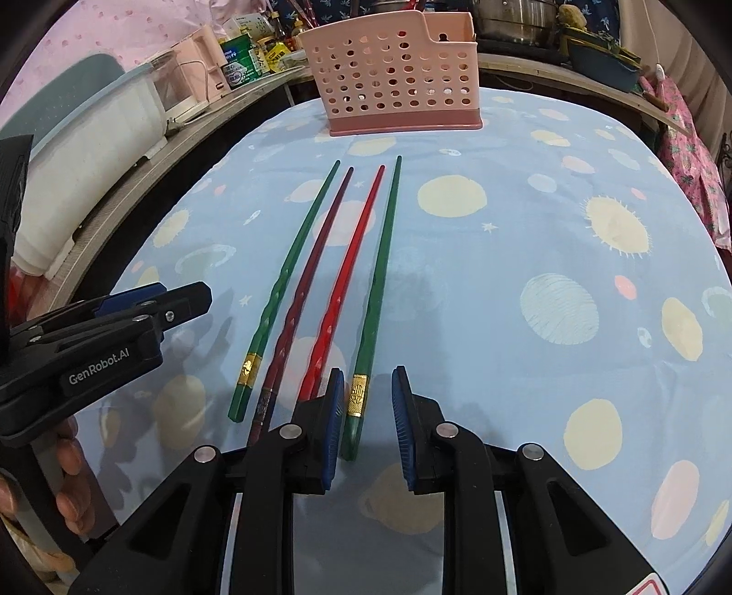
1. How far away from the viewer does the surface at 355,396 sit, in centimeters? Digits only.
12.7
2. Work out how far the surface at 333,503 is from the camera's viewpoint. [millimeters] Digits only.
104
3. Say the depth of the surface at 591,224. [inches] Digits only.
6.0
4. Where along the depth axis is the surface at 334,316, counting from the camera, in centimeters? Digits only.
15.6
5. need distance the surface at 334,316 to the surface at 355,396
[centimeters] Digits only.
4.8
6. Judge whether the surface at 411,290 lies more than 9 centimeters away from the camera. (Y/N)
Y
